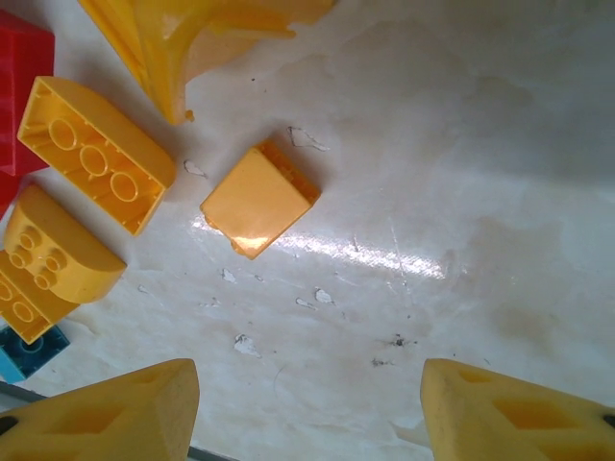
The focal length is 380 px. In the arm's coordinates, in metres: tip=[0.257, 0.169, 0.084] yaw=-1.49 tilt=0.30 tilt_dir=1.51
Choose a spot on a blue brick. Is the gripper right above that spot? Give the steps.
Blue brick: at (22, 359)
Spot straight below the gripper: (361, 249)
Offset right in the image ≈ -0.191 m
Offset up in the image ≈ -0.085 m
Image right, in the arm's axes = (cos(yaw), sin(yaw)) = (cos(-1.49), sin(-1.49)) = (0.081, -0.997)
Image up, in the arm's axes = (-sin(yaw), cos(yaw)) = (0.997, 0.081)
Move = offset right · image right + offset up · image up = -0.191 · (0.081, -0.997) + (-0.085) · (0.997, 0.081) = (-0.100, 0.184) m
New position = tip + move = (0.257, 0.169) + (-0.100, 0.184) = (0.157, 0.353) m
Distance to move = √((-0.100)² + 0.184²) = 0.209 m
Lined up (within 0.02 m)? 0.209 ≥ 0.02, so no
